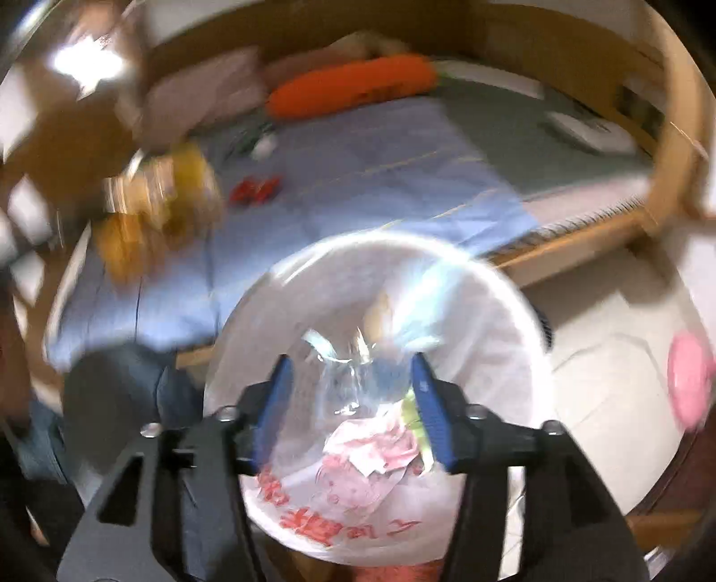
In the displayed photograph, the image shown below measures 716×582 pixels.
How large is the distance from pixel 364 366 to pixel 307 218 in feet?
0.766

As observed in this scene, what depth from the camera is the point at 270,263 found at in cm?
35.0

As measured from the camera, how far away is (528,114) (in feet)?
1.840

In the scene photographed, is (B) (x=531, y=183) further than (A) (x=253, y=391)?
Yes

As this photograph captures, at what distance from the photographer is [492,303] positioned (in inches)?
8.14

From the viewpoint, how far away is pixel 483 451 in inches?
2.37

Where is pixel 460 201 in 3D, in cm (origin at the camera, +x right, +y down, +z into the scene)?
(15.6, -13.3, 37.0)

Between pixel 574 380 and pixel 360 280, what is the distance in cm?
66.1

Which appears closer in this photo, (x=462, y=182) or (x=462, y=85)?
(x=462, y=182)

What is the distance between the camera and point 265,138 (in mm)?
521

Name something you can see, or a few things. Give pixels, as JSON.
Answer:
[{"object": "clear blue-printed wrapper", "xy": [358, 358]}, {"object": "plastic bag", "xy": [483, 323]}]

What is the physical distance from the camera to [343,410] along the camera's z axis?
0.792 feet

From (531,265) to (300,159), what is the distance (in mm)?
462

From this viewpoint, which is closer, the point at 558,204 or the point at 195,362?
the point at 195,362

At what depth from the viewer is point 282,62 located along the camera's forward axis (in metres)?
0.846

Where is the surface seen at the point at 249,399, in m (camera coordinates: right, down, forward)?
(-0.035, 0.036, 0.084)

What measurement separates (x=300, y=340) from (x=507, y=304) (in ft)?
0.649

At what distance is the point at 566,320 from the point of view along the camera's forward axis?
0.601 metres
